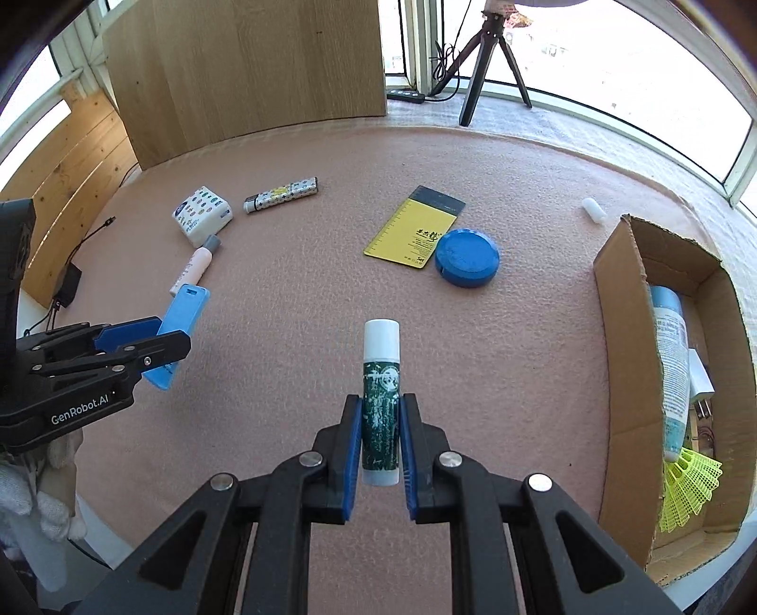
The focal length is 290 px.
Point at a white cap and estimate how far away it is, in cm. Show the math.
Position in the image: (382, 334)
Endpoints: (363, 340), (398, 341)
Apparent size = √((398 − 363)² + (341 − 340)²) = 35 px
Actual size ≈ 1.4 cm
Depth = focal length × actual size ÷ apparent size = 290 × 1.4 ÷ 35 = 11.6 cm
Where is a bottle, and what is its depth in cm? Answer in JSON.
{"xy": [201, 259], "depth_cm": 23.0}
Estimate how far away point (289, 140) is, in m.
0.333
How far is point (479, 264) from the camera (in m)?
0.198
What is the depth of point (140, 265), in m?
0.266
